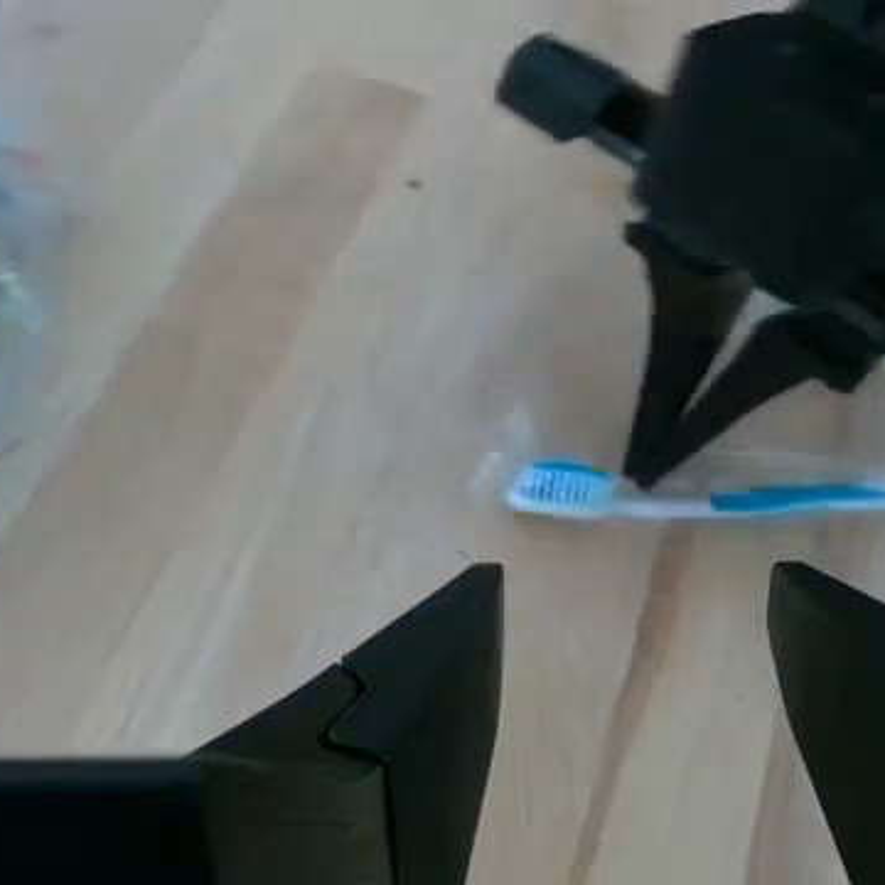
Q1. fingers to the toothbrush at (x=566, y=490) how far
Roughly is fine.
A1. 14cm

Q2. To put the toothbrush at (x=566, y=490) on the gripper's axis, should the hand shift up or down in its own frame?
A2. down

